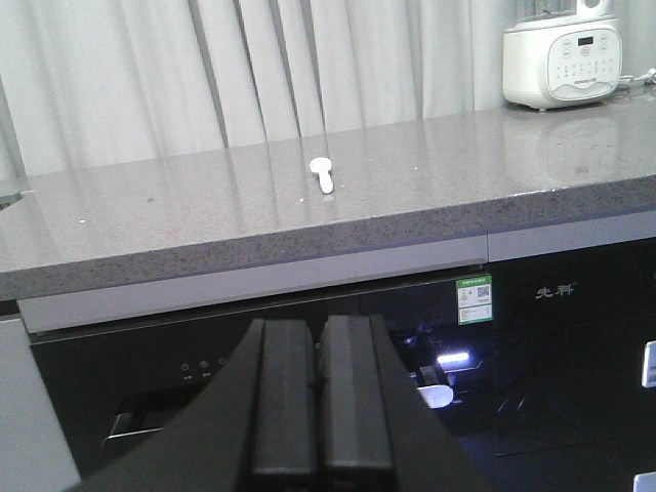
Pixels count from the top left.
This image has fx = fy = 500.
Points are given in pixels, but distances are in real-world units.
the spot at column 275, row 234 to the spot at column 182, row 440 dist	55 centimeters
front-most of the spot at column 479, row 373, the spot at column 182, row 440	the spot at column 182, row 440
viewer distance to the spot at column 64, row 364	66 centimeters
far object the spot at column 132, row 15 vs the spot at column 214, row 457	the spot at column 132, row 15
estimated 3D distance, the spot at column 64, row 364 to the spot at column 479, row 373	56 centimeters
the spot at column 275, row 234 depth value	62 centimeters
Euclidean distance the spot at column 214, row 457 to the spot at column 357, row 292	59 centimeters
